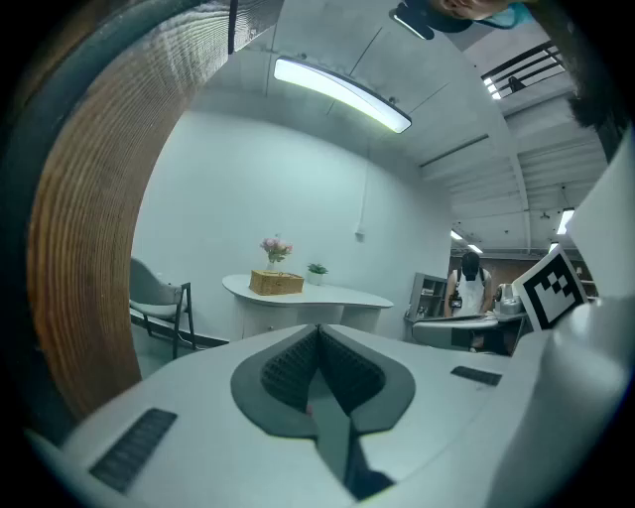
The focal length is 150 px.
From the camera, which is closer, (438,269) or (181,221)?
(181,221)

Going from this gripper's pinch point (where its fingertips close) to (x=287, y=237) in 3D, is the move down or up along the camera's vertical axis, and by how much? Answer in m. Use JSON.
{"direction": "up", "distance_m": 0.195}

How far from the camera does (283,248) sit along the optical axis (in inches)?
45.38

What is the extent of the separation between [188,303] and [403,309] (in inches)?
99.13

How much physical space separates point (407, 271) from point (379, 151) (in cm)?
174.2

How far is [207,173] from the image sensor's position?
46.93 inches

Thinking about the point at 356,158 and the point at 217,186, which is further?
the point at 356,158

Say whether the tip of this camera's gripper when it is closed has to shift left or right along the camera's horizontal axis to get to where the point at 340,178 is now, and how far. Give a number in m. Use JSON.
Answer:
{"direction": "right", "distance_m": 0.250}

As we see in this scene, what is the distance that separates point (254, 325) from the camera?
760 millimetres

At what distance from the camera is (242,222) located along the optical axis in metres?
1.301

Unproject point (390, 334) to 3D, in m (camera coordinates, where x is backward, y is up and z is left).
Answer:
(-1.855, -1.168, -1.017)

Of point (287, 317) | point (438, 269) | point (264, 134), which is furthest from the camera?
point (438, 269)

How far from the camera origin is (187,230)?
113.8 cm

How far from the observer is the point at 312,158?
1.518 m

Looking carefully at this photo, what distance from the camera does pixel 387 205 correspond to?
1.815 metres

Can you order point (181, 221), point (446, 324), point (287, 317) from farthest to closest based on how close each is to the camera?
1. point (181, 221)
2. point (287, 317)
3. point (446, 324)

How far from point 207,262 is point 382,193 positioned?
2.113m

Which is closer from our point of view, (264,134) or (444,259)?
(264,134)

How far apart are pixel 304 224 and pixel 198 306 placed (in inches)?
51.45

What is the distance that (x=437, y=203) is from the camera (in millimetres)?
2178

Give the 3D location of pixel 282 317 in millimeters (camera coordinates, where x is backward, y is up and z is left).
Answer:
(-825, -384, 210)

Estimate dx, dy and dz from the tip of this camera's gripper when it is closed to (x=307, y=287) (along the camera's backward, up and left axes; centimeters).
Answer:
(-110.1, -23.3, 10.0)

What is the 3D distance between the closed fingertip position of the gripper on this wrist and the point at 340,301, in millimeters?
950

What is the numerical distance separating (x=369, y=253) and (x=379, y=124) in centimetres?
180.6

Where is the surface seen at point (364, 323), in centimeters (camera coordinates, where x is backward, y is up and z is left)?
(-110.3, -57.0, -36.8)

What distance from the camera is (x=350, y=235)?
1.645 meters

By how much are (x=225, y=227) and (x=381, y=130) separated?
2362mm
